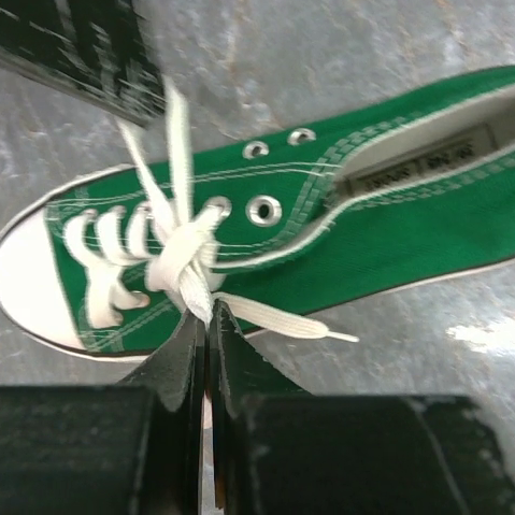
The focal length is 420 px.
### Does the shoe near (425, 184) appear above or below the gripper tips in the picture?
above

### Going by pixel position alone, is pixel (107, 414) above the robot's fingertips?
no

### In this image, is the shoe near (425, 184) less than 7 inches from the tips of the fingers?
yes

